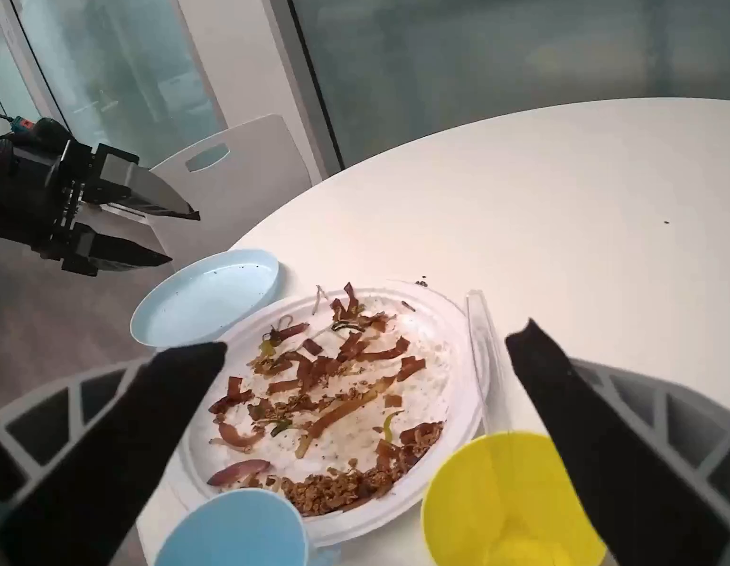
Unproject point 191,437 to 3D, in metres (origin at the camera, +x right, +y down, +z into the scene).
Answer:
(-0.137, 0.124, 0.365)

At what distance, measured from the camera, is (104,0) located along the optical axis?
195.0 centimetres

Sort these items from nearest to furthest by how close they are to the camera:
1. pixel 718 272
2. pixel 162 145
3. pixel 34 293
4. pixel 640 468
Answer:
pixel 640 468 < pixel 718 272 < pixel 162 145 < pixel 34 293

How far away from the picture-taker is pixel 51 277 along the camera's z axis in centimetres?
294.0

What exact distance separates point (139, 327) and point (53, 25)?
126.48 inches

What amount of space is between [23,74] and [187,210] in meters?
4.28

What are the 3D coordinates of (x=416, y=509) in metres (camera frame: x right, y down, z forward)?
(0.030, 0.136, 0.278)

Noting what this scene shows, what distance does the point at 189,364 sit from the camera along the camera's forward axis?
0.324 ft

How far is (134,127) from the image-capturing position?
255.2 cm

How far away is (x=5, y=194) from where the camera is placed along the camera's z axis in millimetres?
306

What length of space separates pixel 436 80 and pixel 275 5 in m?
0.51

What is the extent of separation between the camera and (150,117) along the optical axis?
7.586 ft

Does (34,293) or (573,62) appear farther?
(34,293)

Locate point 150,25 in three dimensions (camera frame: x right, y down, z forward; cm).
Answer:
(-92.4, -108.2, 177.7)

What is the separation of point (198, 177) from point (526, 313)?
930mm

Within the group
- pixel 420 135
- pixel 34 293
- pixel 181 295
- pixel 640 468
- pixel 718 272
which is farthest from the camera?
pixel 34 293

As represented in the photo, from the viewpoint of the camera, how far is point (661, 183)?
489 millimetres

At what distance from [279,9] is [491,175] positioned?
0.91 m

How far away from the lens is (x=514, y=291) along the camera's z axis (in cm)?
42.0

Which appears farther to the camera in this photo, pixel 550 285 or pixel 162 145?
pixel 162 145

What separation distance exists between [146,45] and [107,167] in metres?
2.03

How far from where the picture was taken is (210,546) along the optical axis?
9.06 inches

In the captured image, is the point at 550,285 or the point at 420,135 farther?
the point at 420,135
